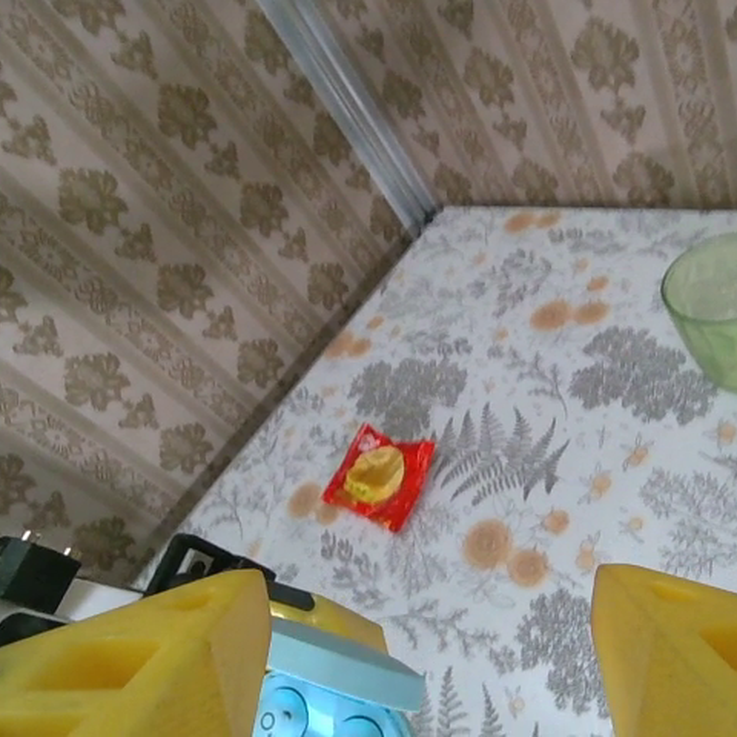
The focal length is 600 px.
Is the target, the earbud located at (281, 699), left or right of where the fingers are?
Left.
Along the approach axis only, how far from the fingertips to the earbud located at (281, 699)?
About 0.040 meters.
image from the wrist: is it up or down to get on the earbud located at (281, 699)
Down.
